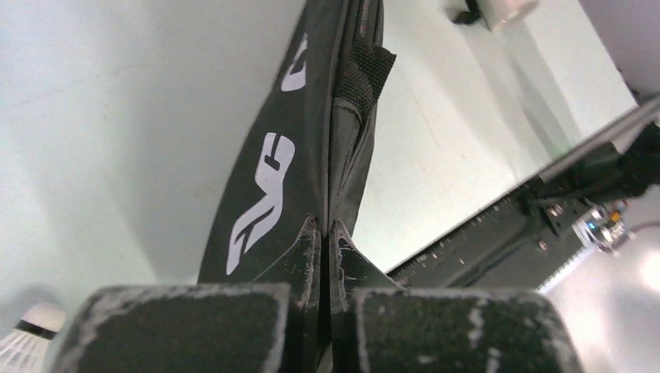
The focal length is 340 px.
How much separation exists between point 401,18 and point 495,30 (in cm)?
15.8

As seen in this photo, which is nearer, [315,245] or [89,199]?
[315,245]

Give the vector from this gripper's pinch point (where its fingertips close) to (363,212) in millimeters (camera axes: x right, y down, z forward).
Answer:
(37, 11, 226)

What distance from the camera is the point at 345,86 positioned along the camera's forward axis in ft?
0.452

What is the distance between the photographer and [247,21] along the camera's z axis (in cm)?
37.5

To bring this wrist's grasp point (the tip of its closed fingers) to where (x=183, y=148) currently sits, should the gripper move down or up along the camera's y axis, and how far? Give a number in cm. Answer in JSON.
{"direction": "up", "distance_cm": 5.6}

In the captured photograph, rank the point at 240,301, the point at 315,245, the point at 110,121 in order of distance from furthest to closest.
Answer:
the point at 110,121 > the point at 315,245 > the point at 240,301

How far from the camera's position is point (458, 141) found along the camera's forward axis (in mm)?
439

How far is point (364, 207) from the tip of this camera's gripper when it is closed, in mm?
231

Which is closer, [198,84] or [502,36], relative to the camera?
[198,84]

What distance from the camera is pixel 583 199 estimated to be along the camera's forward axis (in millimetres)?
463

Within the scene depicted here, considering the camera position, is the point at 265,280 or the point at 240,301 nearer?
the point at 240,301

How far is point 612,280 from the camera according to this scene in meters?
0.478

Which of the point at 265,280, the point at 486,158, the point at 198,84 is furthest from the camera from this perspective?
the point at 486,158

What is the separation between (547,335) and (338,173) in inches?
4.14

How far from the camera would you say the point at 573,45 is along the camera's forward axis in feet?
1.821

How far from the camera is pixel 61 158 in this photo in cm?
29.3

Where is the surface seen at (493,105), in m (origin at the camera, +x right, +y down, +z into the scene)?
(0.229, -0.116, 0.471)

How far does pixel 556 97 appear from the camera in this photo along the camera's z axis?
51.7 centimetres

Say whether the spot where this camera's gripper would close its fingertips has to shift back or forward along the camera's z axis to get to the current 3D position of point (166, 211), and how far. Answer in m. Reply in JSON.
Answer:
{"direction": "forward", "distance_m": 0.163}

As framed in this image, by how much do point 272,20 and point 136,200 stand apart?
0.247 meters

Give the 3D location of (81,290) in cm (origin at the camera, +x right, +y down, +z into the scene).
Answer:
(-21.2, 8.7, 28.0)

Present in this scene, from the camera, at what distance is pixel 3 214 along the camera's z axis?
0.273m

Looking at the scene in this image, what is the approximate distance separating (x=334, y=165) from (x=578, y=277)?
1.606ft

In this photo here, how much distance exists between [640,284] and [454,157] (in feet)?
1.180

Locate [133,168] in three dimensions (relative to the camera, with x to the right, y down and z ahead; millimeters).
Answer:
(-186, -18, 310)

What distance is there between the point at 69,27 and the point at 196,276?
0.266m
